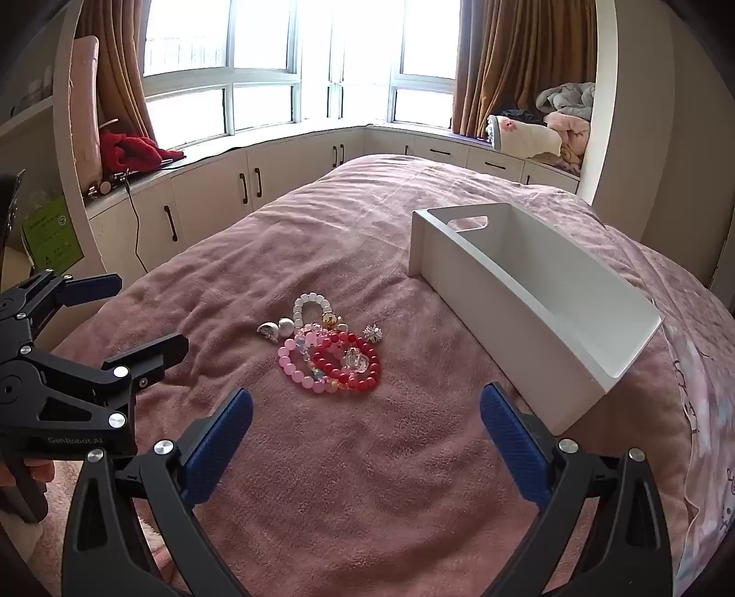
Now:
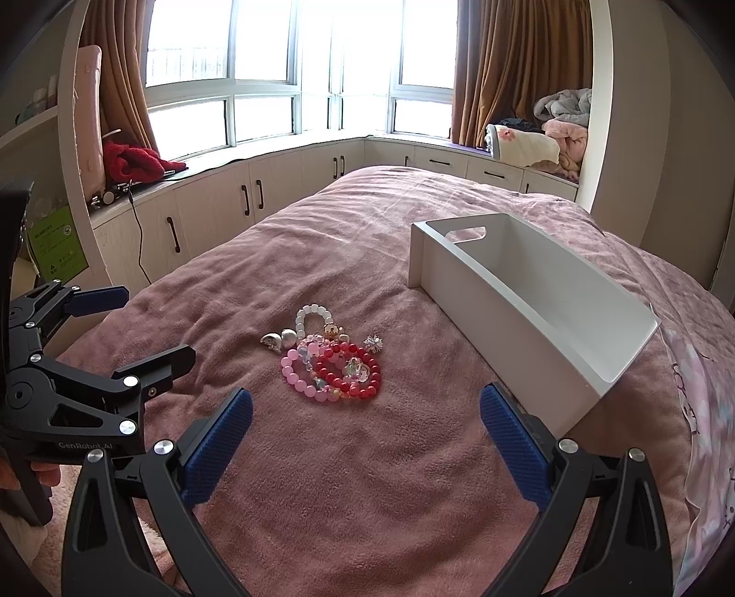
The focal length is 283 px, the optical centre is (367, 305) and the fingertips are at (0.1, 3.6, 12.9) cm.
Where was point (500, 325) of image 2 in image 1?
[505, 317]
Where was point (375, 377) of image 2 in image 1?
[374, 368]
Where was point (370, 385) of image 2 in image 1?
[369, 376]
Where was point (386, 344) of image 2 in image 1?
[385, 334]
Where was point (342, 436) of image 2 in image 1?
[340, 429]
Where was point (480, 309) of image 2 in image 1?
[483, 299]
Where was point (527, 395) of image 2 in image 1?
[530, 388]
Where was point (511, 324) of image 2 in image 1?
[517, 316]
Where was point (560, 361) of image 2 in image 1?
[567, 355]
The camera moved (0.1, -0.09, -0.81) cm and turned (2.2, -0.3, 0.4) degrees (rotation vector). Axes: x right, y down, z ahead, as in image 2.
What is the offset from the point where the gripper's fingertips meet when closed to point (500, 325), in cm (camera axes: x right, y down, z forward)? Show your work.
In image 1: (505, 317)
Lens distortion: small
Corrected for the turn = (505, 317) rotated by (-2.2, 0.3, -0.4) degrees = (507, 327)
Shift in x = 507 − 500 = 7 px, too small to triangulate
Estimated depth ≈ 24.9 cm
Right of the camera ≈ 12.8 cm
Down from the camera ≈ 1.9 cm
Offset = (right, down, depth) − fingertips = (12.8, 1.9, 24.9) − (0.1, 3.6, 12.9) = (12.7, -1.7, 12.0) cm
If I closed now, would that point be between the fingertips? no
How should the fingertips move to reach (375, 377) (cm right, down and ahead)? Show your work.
In image 1: (374, 368)
Lens distortion: small
Corrected for the turn = (374, 368) rotated by (-2.2, 0.3, -0.4) degrees = (376, 379)
Shift in y = 379 − 377 = 2 px, too small to triangulate
Estimated depth ≈ 28.0 cm
Right of the camera ≈ 0.8 cm
Down from the camera ≈ 7.3 cm
Offset = (right, down, depth) − fingertips = (0.8, 7.3, 28.0) − (0.1, 3.6, 12.9) = (0.7, 3.7, 15.1) cm
If I closed now, would that point be between the fingertips? no
